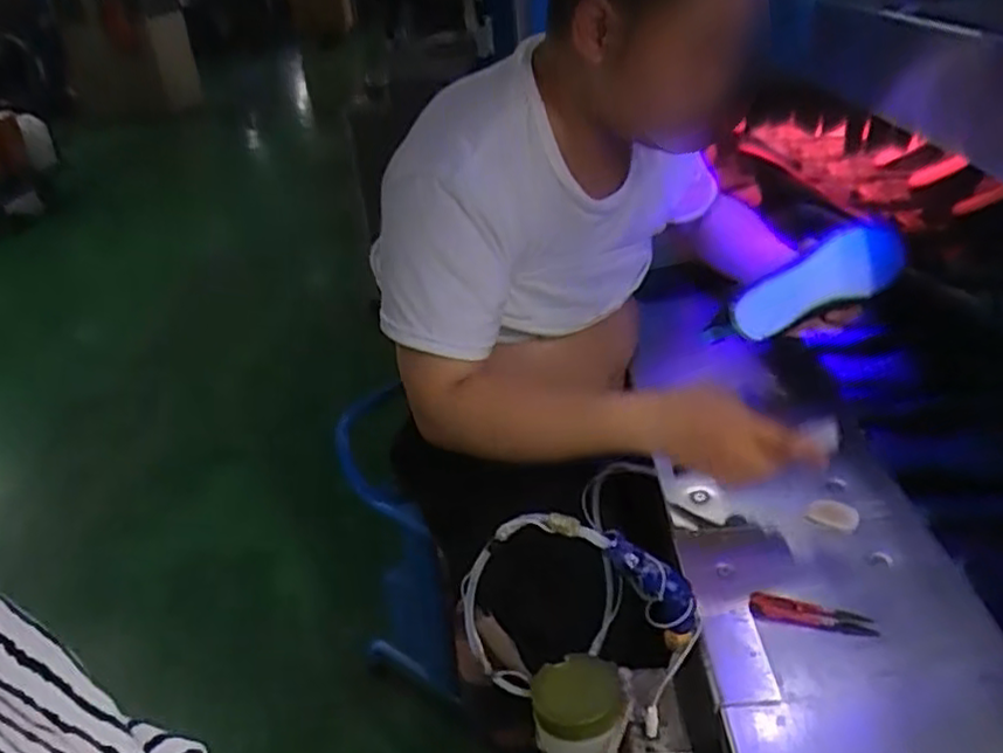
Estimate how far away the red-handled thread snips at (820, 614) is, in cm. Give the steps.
Edges: (748, 603), (876, 629)
Physical size: about 11.1 cm
Size in pixels = sqrt((876 - 748)^2 + (629 - 603)^2) = 131 px
Focal length: about 770 px
Depth = focal length * physical size / size in pixels = 770 * 11.1 / 131 = 65.2 cm
